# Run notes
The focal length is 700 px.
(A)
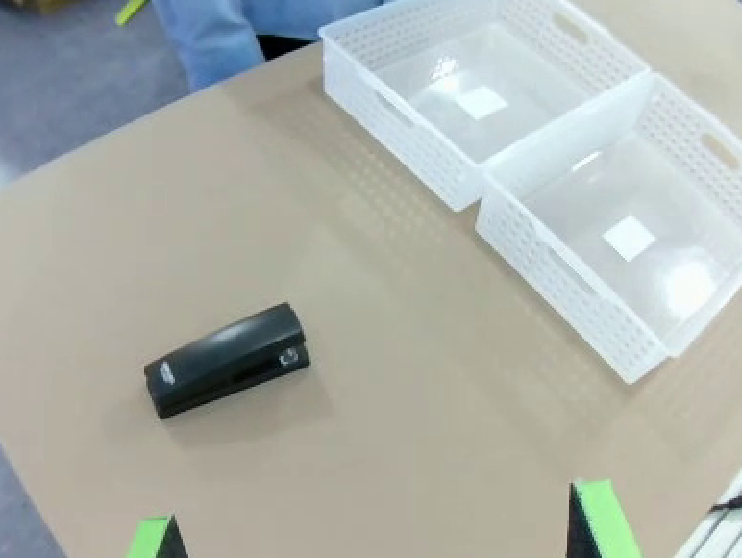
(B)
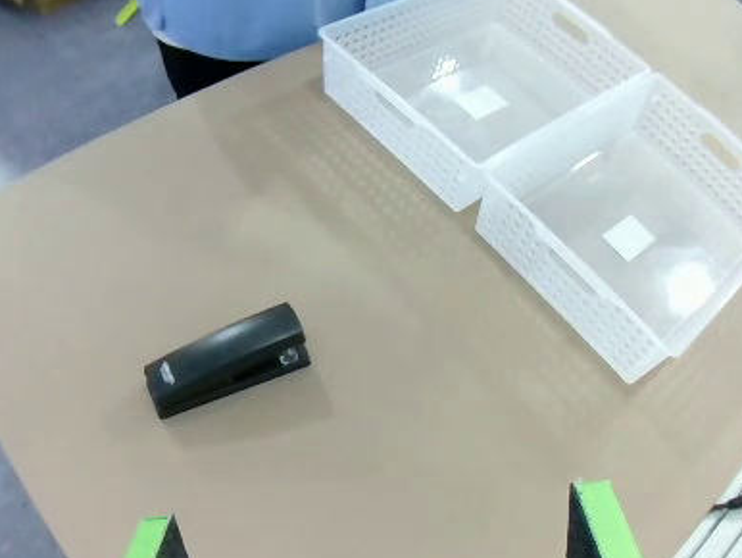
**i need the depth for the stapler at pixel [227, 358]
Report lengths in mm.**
476 millimeters

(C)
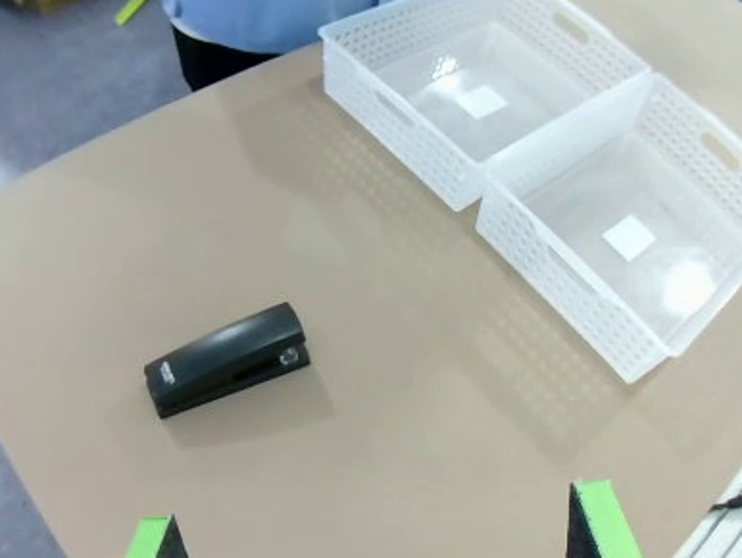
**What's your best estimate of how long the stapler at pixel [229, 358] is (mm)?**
114 millimeters

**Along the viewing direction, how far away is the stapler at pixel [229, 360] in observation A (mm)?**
475 millimeters

